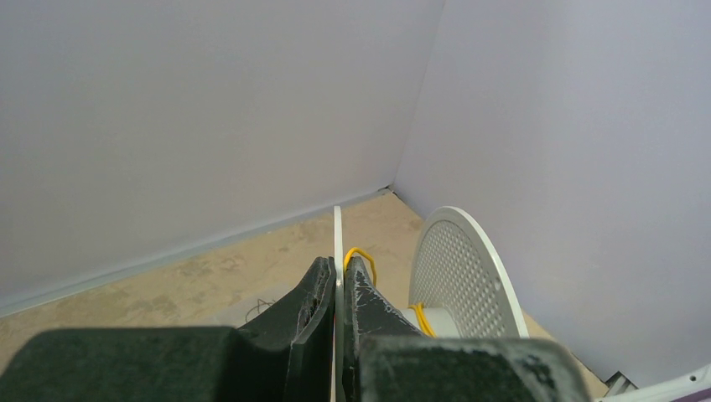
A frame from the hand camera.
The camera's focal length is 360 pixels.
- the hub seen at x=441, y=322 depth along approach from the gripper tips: 0.008 m
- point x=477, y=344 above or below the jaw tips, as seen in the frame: below
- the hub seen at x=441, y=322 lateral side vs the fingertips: right
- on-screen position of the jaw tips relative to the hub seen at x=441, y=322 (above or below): above
